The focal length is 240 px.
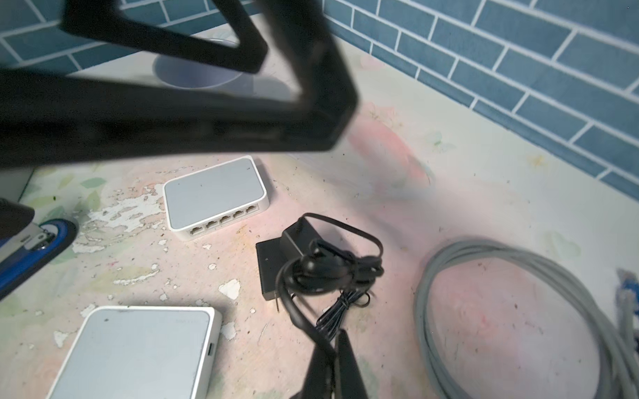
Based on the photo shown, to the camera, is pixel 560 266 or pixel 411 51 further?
pixel 411 51

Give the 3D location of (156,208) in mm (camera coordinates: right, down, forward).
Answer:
(-192, 10, 288)

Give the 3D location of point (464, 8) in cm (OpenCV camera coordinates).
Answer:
(23.3, -28.7, 37.8)

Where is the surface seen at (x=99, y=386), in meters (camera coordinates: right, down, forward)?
(-0.162, 0.129, 0.177)

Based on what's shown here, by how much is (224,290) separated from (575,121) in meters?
0.529

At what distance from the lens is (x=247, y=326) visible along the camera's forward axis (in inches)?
8.63

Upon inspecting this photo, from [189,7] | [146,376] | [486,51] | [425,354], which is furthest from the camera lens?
[189,7]

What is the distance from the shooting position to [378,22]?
0.497 m

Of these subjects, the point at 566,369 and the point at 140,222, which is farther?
the point at 140,222

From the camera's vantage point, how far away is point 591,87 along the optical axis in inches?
12.32

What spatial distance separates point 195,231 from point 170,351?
110 mm

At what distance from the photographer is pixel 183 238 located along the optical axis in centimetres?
26.1

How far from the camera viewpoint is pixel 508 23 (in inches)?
13.65

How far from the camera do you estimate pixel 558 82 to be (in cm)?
33.6

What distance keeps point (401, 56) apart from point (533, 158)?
30.8 centimetres

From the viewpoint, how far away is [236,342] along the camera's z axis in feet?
0.696

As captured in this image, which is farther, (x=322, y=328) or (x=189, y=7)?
(x=189, y=7)

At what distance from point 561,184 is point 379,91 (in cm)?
30.9

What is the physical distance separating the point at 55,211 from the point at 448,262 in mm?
446

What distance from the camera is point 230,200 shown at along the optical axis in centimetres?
27.0

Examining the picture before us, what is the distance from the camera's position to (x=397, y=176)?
0.324m

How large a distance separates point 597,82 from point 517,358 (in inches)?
14.16

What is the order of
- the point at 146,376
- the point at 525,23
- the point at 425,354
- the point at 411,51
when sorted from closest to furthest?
the point at 146,376 < the point at 425,354 < the point at 525,23 < the point at 411,51
